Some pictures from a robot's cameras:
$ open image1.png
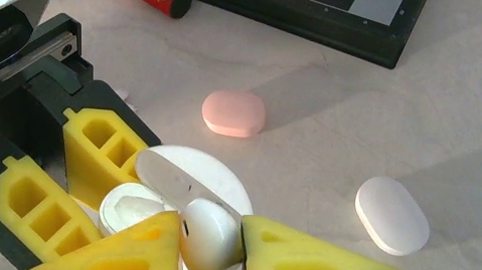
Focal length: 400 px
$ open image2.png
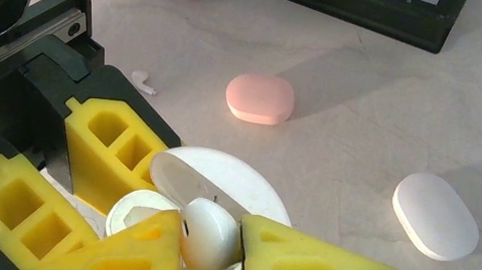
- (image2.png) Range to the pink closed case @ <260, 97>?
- Approximately 34.0 cm.
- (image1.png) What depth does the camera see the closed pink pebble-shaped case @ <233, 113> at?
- Looks like 36.6 cm.
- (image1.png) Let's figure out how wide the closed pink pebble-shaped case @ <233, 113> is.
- Around 6.0 cm across.
